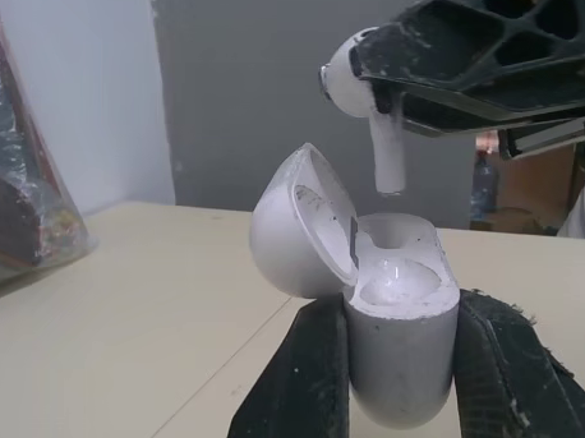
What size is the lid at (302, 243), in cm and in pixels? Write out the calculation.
True span ≈ 2.9 cm
Edges: (301, 148), (304, 298)
Span in pixels = √((304 − 301)² + (298 − 148)²) = 150 px
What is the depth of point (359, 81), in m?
0.086
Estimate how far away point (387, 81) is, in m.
0.080
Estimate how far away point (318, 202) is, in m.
0.095
